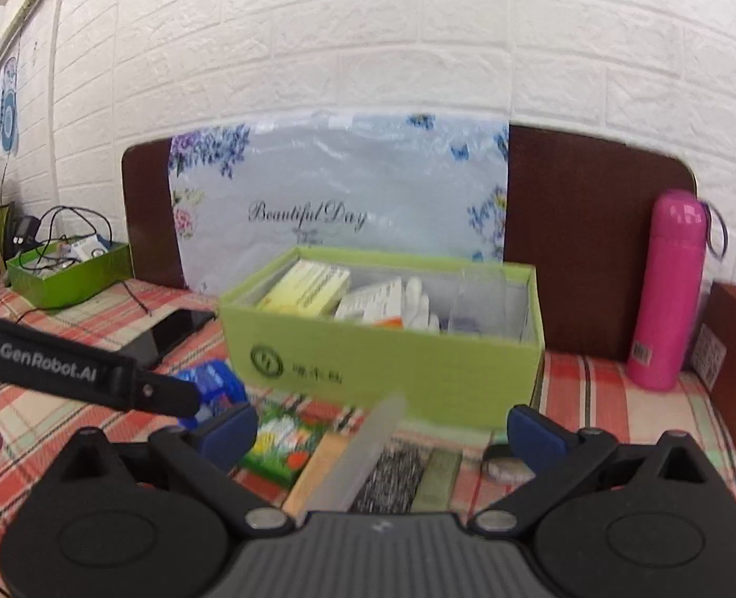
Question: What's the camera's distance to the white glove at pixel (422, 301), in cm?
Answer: 41.7

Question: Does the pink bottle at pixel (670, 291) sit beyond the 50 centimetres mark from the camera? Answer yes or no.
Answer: No

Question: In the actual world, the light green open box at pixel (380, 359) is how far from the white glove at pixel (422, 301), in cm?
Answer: 13.4

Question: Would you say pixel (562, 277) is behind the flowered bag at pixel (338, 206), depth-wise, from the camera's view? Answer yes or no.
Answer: No

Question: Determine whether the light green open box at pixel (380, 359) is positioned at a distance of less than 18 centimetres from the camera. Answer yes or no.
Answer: No

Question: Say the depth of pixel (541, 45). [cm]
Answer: 32.0

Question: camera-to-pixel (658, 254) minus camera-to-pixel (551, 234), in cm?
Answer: -7.5

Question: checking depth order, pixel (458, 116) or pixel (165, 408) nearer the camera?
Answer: pixel (165, 408)

